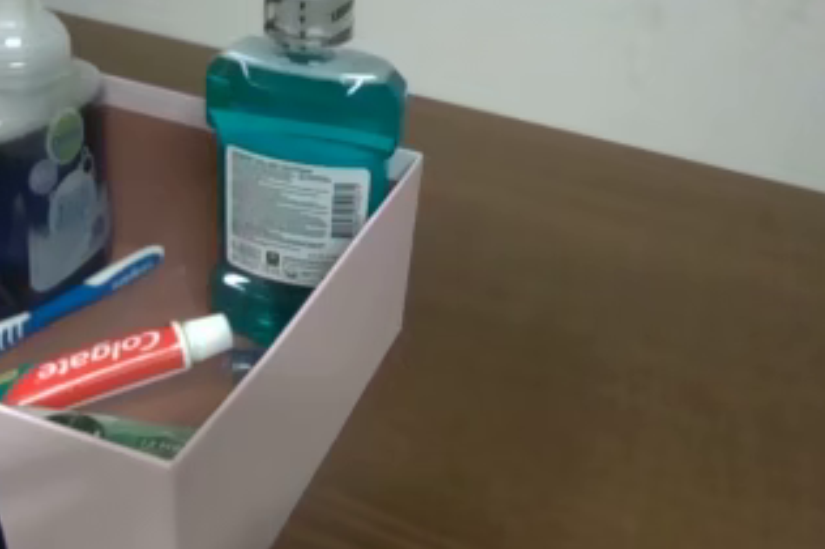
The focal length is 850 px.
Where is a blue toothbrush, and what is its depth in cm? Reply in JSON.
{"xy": [1, 338], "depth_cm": 35.5}
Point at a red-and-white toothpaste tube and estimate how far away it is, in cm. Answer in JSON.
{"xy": [144, 356], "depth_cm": 34.3}
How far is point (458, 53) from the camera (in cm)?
63.1
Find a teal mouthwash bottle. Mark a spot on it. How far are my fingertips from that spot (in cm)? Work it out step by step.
Where the fingertips would meet: pixel (406, 520), depth ≈ 9.5 cm
Teal mouthwash bottle: pixel (301, 95), depth ≈ 31.5 cm
Ahead = object depth - fingertip depth = 31.5 - 9.5 = 22.0 cm
Right of the fingertips ≈ -3.9 cm
Down from the fingertips ≈ -7.7 cm
Total distance = sqrt(ahead^2 + right^2 + down^2) = sqrt(22.0^2 + (-3.9)^2 + (-7.7)^2) = 23.6 cm
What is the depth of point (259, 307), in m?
0.37
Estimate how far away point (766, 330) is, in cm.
43.1
